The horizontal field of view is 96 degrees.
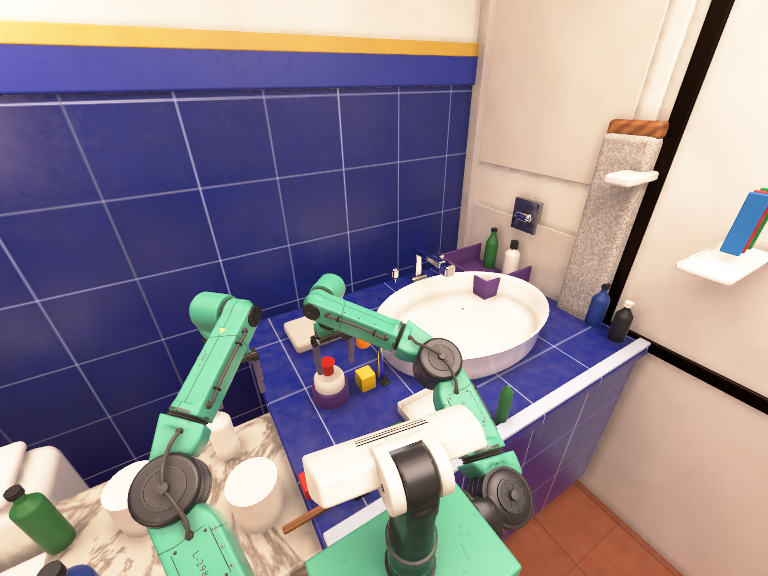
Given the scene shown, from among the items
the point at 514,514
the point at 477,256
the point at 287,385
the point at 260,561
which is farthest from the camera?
the point at 477,256

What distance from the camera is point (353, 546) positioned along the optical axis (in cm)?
48.3

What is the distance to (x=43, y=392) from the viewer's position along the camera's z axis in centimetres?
124.9

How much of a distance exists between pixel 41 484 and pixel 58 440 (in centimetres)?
50.1

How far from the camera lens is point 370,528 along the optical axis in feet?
1.65

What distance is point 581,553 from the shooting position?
1.45 m

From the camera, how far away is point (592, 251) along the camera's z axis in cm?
127.3

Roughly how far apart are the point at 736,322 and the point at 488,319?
0.72m

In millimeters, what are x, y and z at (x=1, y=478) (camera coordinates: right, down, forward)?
(-1019, 507, 920)

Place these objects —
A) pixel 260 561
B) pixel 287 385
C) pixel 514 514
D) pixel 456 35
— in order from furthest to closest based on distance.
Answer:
pixel 456 35, pixel 287 385, pixel 260 561, pixel 514 514

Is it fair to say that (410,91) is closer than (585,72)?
No

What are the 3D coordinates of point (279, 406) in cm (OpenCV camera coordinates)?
(-31.4, 35.6, 103.6)

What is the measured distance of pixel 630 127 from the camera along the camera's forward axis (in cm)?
107.8

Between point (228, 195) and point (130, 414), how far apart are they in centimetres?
101.5

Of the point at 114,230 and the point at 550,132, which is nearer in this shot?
the point at 114,230

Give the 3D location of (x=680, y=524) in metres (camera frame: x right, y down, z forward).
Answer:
(1.143, 0.912, 1.332)

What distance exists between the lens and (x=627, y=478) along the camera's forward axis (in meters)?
1.48

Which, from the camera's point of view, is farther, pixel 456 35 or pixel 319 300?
pixel 456 35

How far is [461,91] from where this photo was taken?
1.60m

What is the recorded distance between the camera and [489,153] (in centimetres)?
160.5

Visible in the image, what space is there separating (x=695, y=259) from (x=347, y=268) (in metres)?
1.27

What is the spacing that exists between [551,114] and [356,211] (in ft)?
2.84

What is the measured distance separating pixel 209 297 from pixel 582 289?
130.7 centimetres
